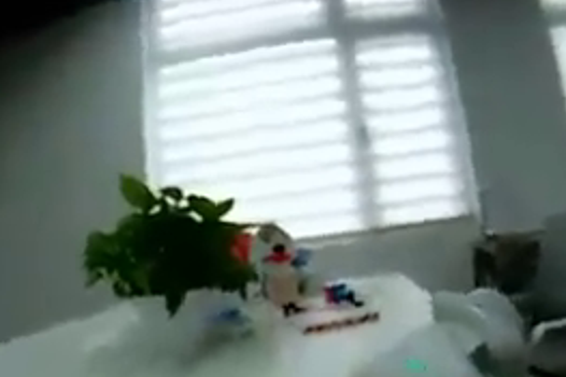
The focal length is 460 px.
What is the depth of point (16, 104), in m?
2.598
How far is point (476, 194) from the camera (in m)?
2.175
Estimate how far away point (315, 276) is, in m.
1.535
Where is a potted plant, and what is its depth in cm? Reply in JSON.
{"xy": [173, 257], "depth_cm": 90.2}
